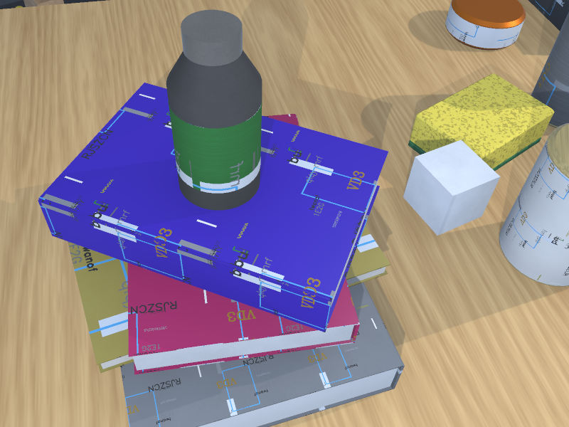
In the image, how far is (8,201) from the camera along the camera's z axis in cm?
48.2

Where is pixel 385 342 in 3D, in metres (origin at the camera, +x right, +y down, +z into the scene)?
(0.065, 0.083, 0.373)

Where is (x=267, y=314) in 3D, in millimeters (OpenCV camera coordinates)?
(-10, 60, 342)

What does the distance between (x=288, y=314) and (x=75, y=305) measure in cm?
17.4

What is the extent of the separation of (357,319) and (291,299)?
4.7 cm

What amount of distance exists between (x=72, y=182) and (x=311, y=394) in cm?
19.6

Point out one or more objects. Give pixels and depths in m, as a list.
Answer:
- can [485,23]: 0.642 m
- cube [449,186]: 0.450 m

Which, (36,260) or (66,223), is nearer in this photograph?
(66,223)

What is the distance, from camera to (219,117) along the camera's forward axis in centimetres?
29.5

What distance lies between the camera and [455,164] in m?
0.47

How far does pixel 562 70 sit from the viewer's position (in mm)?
539

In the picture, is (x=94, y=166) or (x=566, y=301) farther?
(x=566, y=301)

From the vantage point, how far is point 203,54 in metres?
0.28

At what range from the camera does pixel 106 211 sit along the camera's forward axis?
343 millimetres

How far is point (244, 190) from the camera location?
344 millimetres

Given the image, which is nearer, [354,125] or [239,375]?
[239,375]

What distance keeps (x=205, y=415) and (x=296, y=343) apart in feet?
0.22

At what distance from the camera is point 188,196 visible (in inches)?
13.70
